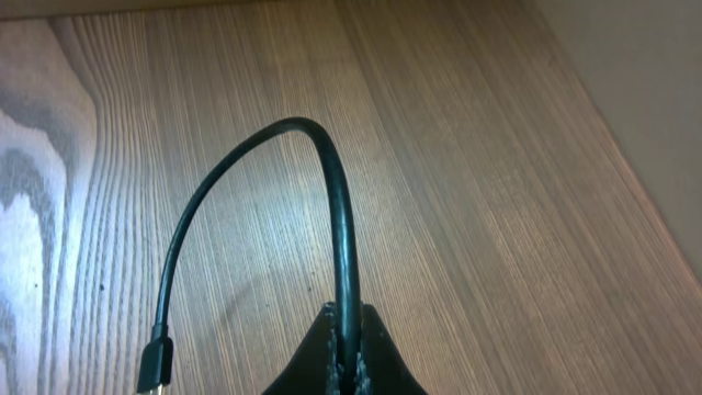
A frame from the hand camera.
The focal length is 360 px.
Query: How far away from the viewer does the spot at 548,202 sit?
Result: Roughly 37.8 cm.
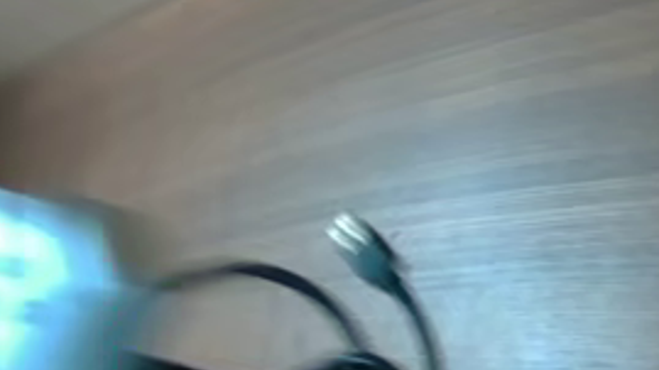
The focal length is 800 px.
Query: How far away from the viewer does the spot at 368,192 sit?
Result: Roughly 51.8 cm.
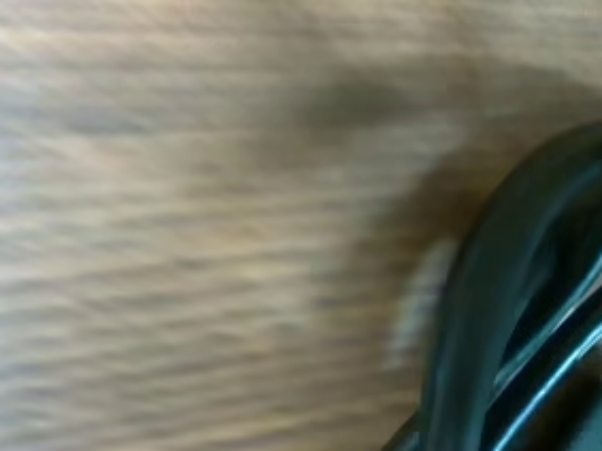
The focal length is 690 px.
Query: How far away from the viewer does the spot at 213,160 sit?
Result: Roughly 9.1 cm.
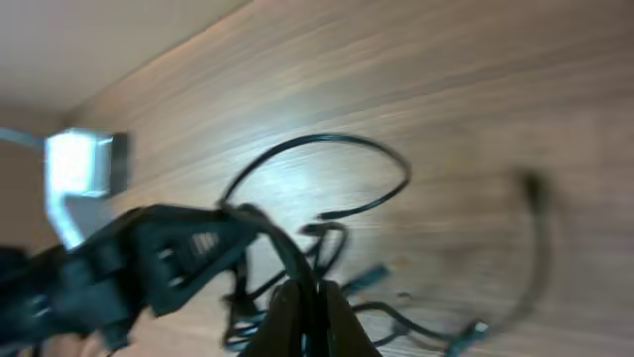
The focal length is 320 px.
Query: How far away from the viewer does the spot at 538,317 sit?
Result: Roughly 29.1 cm.
